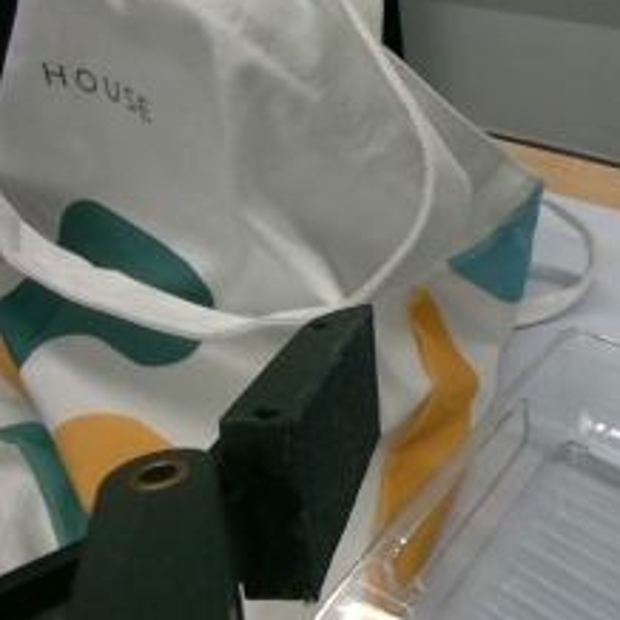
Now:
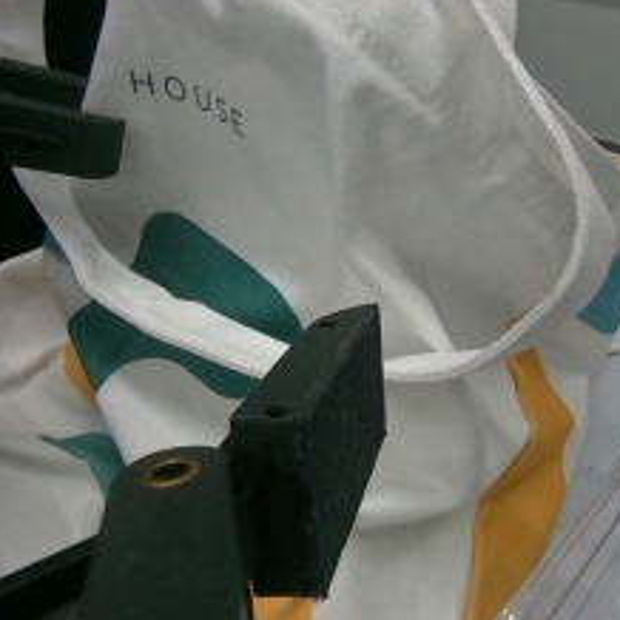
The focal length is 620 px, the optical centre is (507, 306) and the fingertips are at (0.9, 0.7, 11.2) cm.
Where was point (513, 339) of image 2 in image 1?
[376, 284]
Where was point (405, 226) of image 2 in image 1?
[298, 194]
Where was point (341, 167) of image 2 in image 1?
[231, 138]
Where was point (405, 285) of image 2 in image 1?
[301, 248]
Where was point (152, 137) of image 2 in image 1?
[66, 126]
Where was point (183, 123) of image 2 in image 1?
[95, 112]
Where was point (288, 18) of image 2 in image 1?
[179, 9]
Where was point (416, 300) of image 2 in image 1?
[311, 261]
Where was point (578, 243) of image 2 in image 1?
[428, 190]
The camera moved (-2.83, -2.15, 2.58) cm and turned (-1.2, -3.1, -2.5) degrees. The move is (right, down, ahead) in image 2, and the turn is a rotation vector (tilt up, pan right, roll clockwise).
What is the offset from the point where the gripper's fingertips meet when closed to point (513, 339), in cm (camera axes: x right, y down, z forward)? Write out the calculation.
Same point in image 1: (376, 284)
Lens distortion: small
With the camera's turn undone = (376, 284) rotated by (1.2, 3.1, 2.5) degrees = (412, 266)
Disparity in x = 412 - 513 = -101 px
Pixels from centre = 412 - 507 = -95 px
Depth = (focal length × move right - pixels from centre × move ahead) / disparity = (620 × (-2.83) - (-95) × 2.58) / (-101) = (-1754.6 - (-245.1)) / (-101) = -1509.5 / (-101) = 14.9 cm
Right of the camera = (x - centre x) × depth / focal length = (513 - 507) × 14.9 / 620 = 0.1 cm
Down from the camera = (y - centre y) × depth / focal length = (339 - 306) × 14.9 / 620 = 0.8 cm
From the fingertips = (right, down, depth) - fingertips = (0.1, 0.8, 14.9) - (0.9, 0.7, 11.2) = (-0.8, 0.1, 3.7) cm
Between the fingers? no
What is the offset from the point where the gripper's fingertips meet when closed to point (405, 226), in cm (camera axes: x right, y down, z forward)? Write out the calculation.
Same point in image 1: (298, 194)
Lens distortion: small
With the camera's turn undone = (298, 194) rotated by (1.2, 3.1, 2.5) degrees = (339, 174)
Disparity in x = 339 - 405 = -66 px
Pixels from centre = 339 - 507 = -168 px
Depth = (focal length × move right - pixels from centre × move ahead) / disparity = (620 × (-2.83) - (-168) × 2.58) / (-66) = (-1754.6 - (-433.44)) / (-66) = -1321.16 / (-66) = 20.0 cm
Right of the camera = (x - centre x) × depth / focal length = (405 - 507) × 20.0 / 620 = -3.3 cm
Down from the camera = (y - centre y) × depth / focal length = (226 - 306) × 20.0 / 620 = -2.6 cm
From the fingertips = (right, down, depth) - fingertips = (-3.3, -2.6, 20.0) - (0.9, 0.7, 11.2) = (-4.2, -3.3, 8.8) cm
Between the fingers? no
